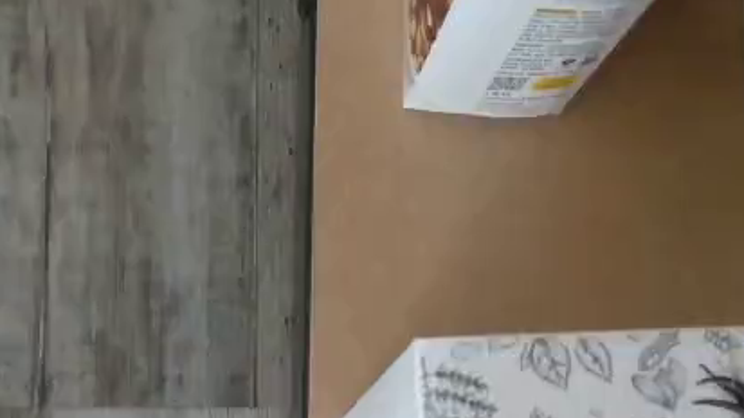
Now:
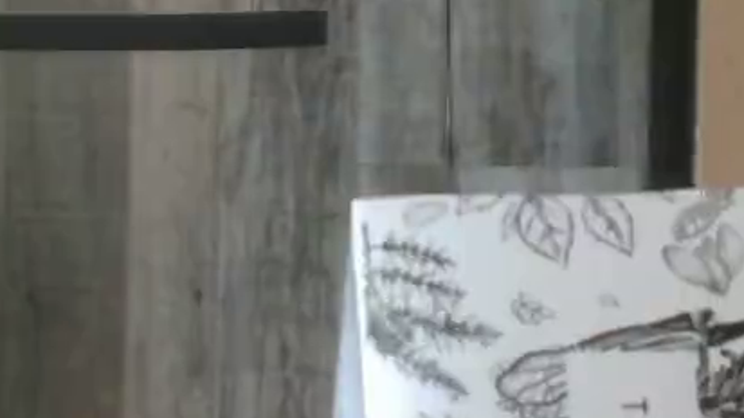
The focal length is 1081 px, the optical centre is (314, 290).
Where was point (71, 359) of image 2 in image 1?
out of view
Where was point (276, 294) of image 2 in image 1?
out of view
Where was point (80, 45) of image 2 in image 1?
out of view
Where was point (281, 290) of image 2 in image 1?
out of view
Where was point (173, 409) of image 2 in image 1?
out of view
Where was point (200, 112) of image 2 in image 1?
out of view
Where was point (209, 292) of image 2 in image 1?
out of view
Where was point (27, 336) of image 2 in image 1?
out of view
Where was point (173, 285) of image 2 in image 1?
out of view
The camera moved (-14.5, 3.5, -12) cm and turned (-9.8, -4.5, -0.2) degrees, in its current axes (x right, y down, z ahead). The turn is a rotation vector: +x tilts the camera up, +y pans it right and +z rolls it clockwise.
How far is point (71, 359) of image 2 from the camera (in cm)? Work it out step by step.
In image 1: out of view, so can't triangulate
Depth ≈ 56.2 cm
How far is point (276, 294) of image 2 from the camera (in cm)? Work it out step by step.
In image 1: out of view, so can't triangulate
Depth ≈ 56.2 cm
